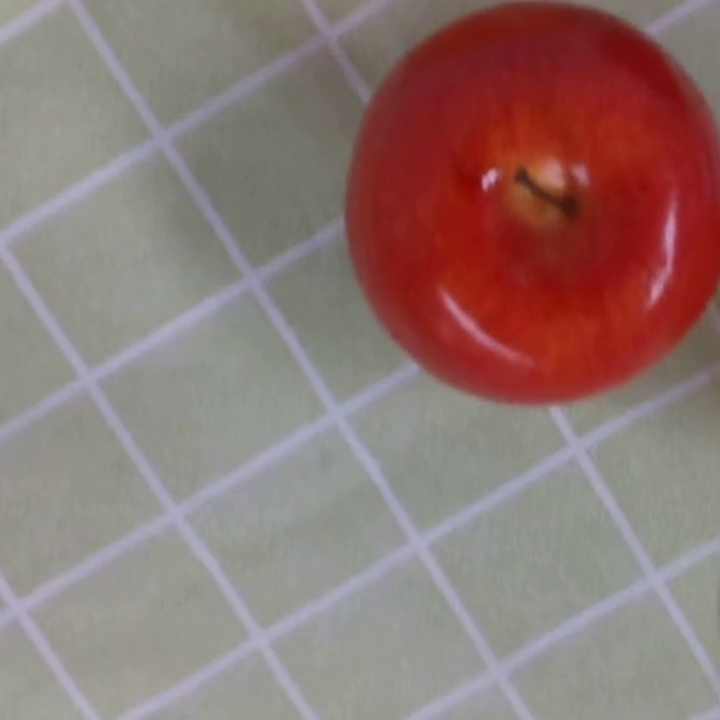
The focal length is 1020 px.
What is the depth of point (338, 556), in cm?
26.6
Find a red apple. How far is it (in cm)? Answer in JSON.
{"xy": [542, 185], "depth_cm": 19.0}
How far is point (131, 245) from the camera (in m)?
0.258
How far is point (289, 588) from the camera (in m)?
0.267
